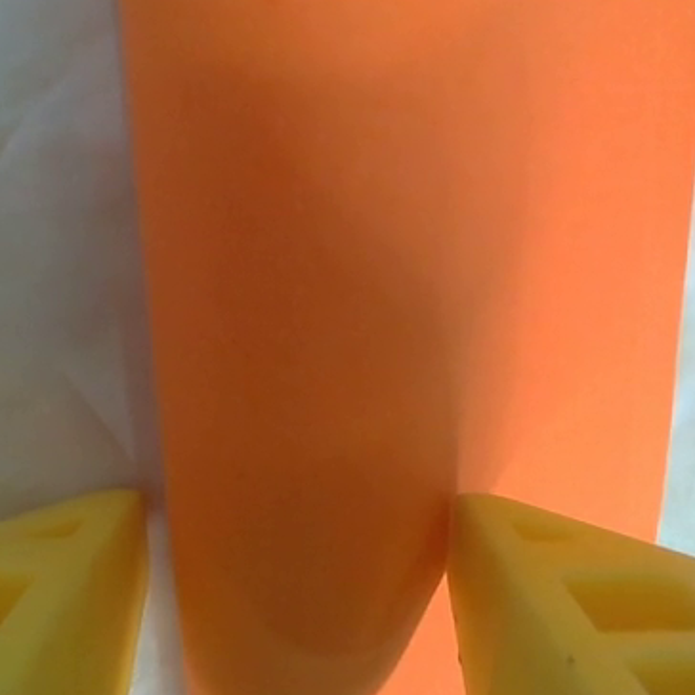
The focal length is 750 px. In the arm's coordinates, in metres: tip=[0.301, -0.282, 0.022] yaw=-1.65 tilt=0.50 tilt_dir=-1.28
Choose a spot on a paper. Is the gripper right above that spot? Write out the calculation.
Paper: at (421, 132)
Where the gripper would land: (282, 505)
Error right in the picture: about 0.018 m
Error up in the picture: about 0.048 m
Picture right, in the arm's axes = (cos(yaw), sin(yaw)) = (cos(-1.65), sin(-1.65)) = (-0.079, -0.997)
Picture up, in the arm's axes = (-sin(yaw), cos(yaw)) = (0.997, -0.079)
Move = error right * picture right + error up * picture up = 0.018 * (-0.079, -0.997) + 0.048 * (0.997, -0.079) = (0.046, -0.022) m
New position = tip + move = (0.301, -0.282) + (0.046, -0.022) = (0.347, -0.304) m
Distance to move = sqrt(0.046^2 + (-0.022)^2) = 0.051 m
Lined up (within 0.02 m)? 0.051 >= 0.02, so no
